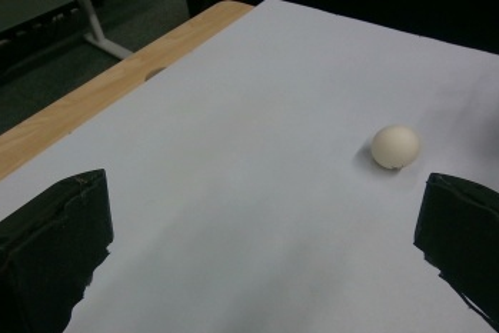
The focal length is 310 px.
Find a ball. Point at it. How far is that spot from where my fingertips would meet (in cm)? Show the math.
Where the fingertips would meet: pixel (260, 192), depth ≈ 11.4 cm
Ball: pixel (395, 146), depth ≈ 26.5 cm
Forward = object depth − fingertip depth = 26.5 − 11.4 = 15.1 cm
Right of the fingertips ≈ 12.8 cm
Down from the fingertips ≈ -2.9 cm
Distance = √(forward² + right² + down²) = √(15.1² + 12.8² + (-2.9)²) = 20.0 cm
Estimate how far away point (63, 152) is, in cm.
32.8
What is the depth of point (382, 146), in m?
0.27
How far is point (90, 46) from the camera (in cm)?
174.6
